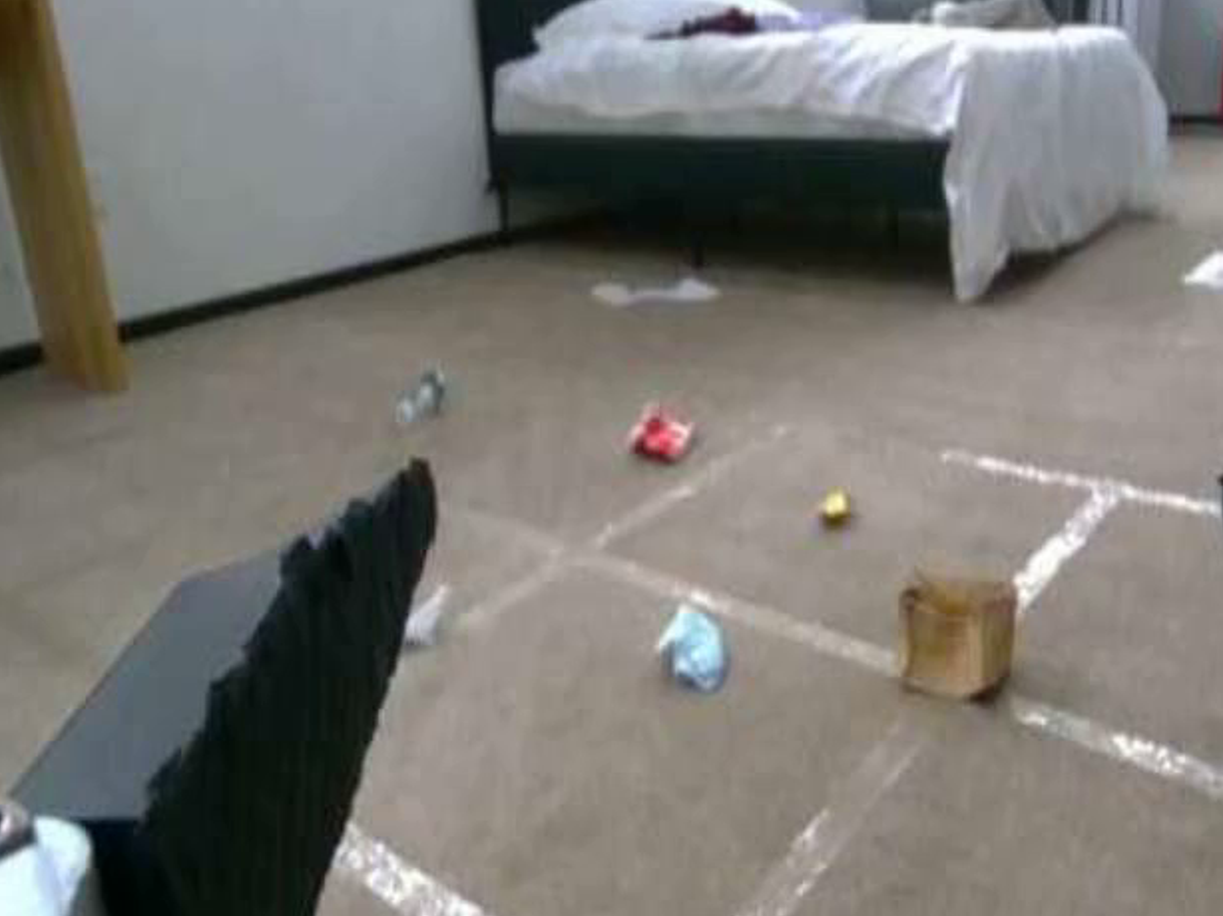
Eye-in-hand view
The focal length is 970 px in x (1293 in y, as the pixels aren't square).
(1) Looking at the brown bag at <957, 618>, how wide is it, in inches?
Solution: 5.0
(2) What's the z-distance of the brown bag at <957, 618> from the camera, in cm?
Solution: 111.9
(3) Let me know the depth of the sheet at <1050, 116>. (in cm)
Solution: 288.4
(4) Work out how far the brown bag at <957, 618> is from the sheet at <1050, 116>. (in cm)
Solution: 210.8
